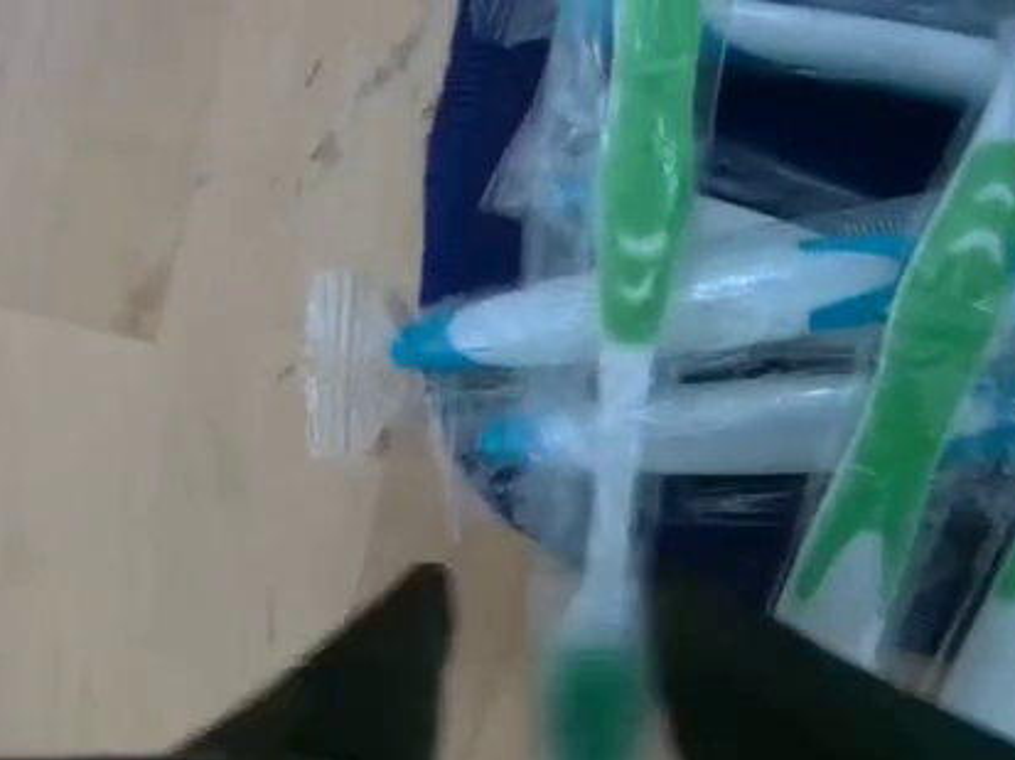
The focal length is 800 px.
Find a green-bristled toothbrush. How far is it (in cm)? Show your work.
Location: (841, 589)
Edges: (896, 304), (988, 338)
Span in the image = sqrt((988 - 896)^2 + (338 - 304)^2) = 98 px
Actual span: about 1.2 cm
Depth = focal length * actual span / span in the image = 800 * 1.2 / 98 = 9.8 cm
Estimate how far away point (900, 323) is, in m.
0.10
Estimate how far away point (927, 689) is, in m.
0.12
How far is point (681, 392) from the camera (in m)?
0.11
